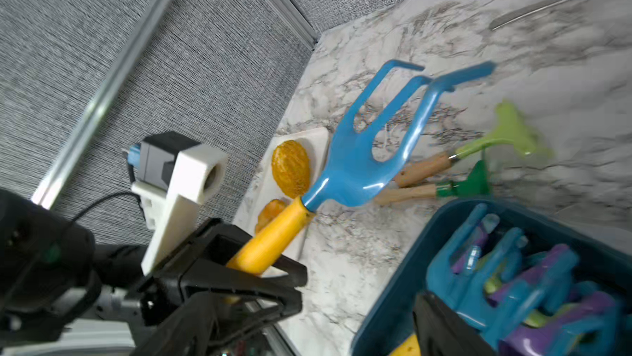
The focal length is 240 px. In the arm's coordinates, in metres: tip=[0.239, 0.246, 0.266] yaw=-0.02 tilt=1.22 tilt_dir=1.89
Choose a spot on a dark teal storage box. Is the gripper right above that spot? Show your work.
Dark teal storage box: at (390, 330)
Spot straight below the gripper: (478, 340)
Error right in the image: about -0.082 m
Error up in the image: about 0.010 m
Image right, in the arm's axes = (cos(yaw), sin(yaw)) = (cos(-0.02), sin(-0.02)) = (1.000, -0.020)
Image up, in the arm's axes = (-sin(yaw), cos(yaw)) = (0.020, 1.000)
Move = error right * image right + error up * image up = -0.082 * (1.000, -0.020) + 0.010 * (0.020, 1.000) = (-0.082, 0.012) m
New position = tip + move = (0.239, 0.246) + (-0.082, 0.012) = (0.157, 0.258) m
Length of the move = sqrt((-0.082)^2 + 0.012^2) = 0.083 m
Lined up (within 0.02 m)? 0.083 >= 0.02, so no
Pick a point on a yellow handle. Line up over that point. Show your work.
Yellow handle: at (261, 252)
Spot straight below the gripper: (478, 340)
Error right in the image: about -0.073 m
Error up in the image: about 0.043 m
Image right, in the arm's axes = (cos(yaw), sin(yaw)) = (cos(-0.02), sin(-0.02)) = (1.000, -0.020)
Image up, in the arm's axes = (-sin(yaw), cos(yaw)) = (0.020, 1.000)
Move = error right * image right + error up * image up = -0.073 * (1.000, -0.020) + 0.043 * (0.020, 1.000) = (-0.072, 0.044) m
New position = tip + move = (0.239, 0.246) + (-0.072, 0.044) = (0.167, 0.290) m
Length of the move = sqrt((-0.072)^2 + 0.044^2) = 0.084 m
Lined up before the move (within 0.02 m)? 0.084 >= 0.02, so no
